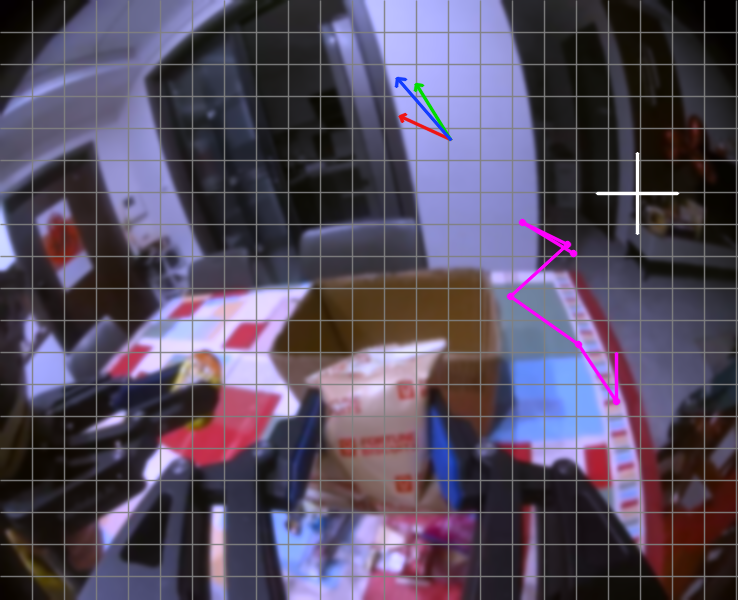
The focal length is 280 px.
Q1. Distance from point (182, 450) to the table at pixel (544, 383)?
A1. approximately 0.591 meters

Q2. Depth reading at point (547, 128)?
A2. approximately 2.330 meters

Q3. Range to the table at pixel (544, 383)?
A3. approximately 0.339 meters

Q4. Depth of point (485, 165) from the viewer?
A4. approximately 1.066 meters

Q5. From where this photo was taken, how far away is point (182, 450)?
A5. approximately 0.375 meters

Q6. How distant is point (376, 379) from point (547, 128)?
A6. approximately 3.783 meters

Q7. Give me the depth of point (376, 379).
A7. approximately 0.107 meters

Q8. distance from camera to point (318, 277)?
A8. approximately 0.798 meters

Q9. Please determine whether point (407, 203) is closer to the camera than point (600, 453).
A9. no

